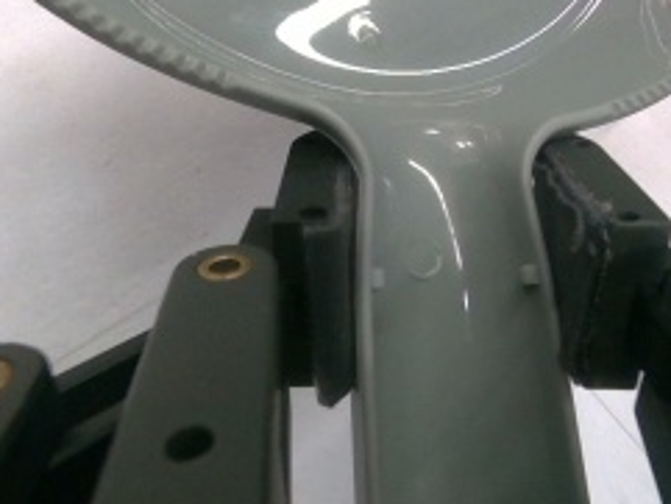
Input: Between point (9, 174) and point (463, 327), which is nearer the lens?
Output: point (463, 327)
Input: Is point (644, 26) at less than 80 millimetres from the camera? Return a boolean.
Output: False
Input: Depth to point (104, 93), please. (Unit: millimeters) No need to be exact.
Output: 214
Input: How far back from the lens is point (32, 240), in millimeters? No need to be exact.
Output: 191
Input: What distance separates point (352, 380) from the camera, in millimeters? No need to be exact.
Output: 86
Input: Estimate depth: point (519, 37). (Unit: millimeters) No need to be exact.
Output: 119
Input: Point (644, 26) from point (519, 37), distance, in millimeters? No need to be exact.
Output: 26
